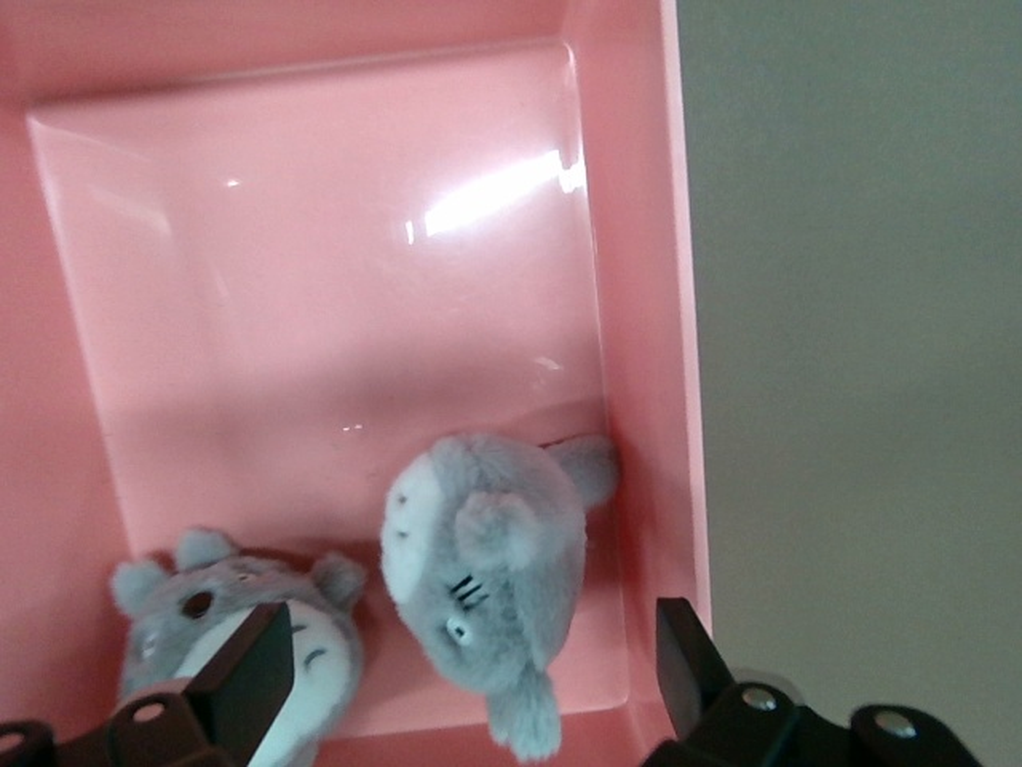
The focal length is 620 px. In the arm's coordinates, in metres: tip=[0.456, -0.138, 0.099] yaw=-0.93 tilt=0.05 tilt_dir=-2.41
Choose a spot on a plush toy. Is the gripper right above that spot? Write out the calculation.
Plush toy: pixel (484, 520)
Where the gripper would land: (478, 564)
Offset right in the image ≈ 0.002 m
Offset up in the image ≈ 0.014 m
Image right, in the arm's axes = (cos(yaw), sin(yaw)) = (cos(-0.93), sin(-0.93)) = (0.598, -0.802)
Image up, in the arm's axes = (-sin(yaw), cos(yaw)) = (0.802, 0.598)
Move = offset right · image right + offset up · image up = 0.002 · (0.598, -0.802) + 0.014 · (0.802, 0.598) = (0.012, 0.007) m
Goal = tip + move = (0.456, -0.138) + (0.012, 0.007) = (0.468, -0.131) m
Length of the move = √(0.012² + 0.007²) = 0.014 m
Lined up (within 0.02 m)? 0.014 < 0.02, so yes
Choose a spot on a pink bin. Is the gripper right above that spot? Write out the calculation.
Pink bin: pixel (316, 238)
Where the gripper would land: (478, 564)
Offset right in the image ≈ -0.067 m
Offset up in the image ≈ 0.104 m
Image right, in the arm's axes = (cos(yaw), sin(yaw)) = (cos(-0.93), sin(-0.93)) = (0.598, -0.802)
Image up, in the arm's axes = (-sin(yaw), cos(yaw)) = (0.802, 0.598)
Move = offset right · image right + offset up · image up = -0.067 · (0.598, -0.802) + 0.104 · (0.802, 0.598) = (0.043, 0.116) m
Goal = tip + move = (0.456, -0.138) + (0.043, 0.116) = (0.499, -0.022) m
Length of the move = √(0.043² + 0.116²) = 0.124 m
Lined up (within 0.02 m)? 0.124 ≥ 0.02, so no
